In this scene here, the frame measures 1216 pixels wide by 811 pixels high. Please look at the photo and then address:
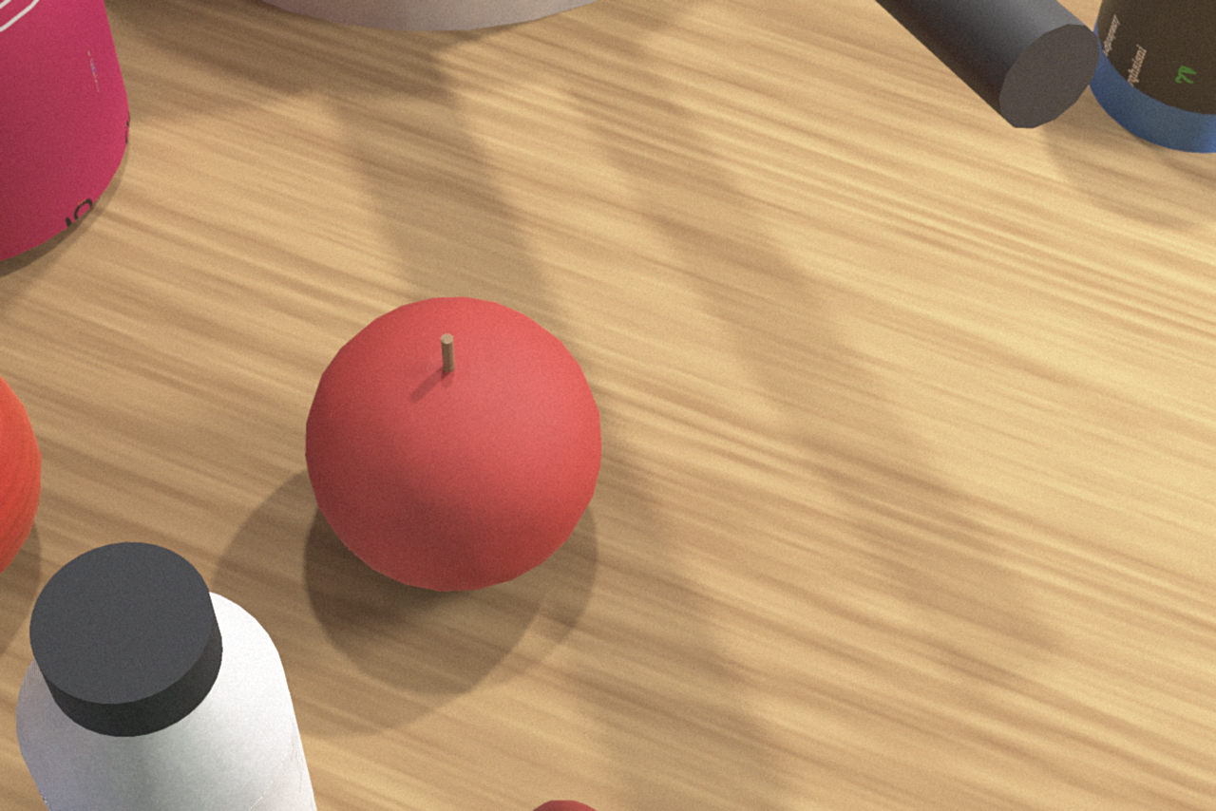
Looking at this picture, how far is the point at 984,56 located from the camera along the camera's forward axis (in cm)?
36.9

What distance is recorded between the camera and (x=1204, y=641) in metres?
0.462

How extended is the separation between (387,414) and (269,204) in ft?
0.393

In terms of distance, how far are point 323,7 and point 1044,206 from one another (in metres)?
0.196

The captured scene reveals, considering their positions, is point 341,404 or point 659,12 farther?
point 659,12

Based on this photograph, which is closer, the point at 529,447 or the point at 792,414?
the point at 529,447

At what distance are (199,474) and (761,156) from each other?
6.51 inches

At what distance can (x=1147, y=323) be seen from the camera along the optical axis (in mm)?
509

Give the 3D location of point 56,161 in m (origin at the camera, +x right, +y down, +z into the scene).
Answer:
(-0.130, -0.058, 0.492)

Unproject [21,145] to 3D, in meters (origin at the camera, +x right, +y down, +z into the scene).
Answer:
(-0.135, -0.060, 0.479)

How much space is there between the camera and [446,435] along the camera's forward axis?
0.420 m

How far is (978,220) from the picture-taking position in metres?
0.526

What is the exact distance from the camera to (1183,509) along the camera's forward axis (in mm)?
480

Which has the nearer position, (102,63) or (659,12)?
(102,63)

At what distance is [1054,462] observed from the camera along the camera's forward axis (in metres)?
0.486

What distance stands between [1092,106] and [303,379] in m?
0.219

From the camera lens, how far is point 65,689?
0.337m
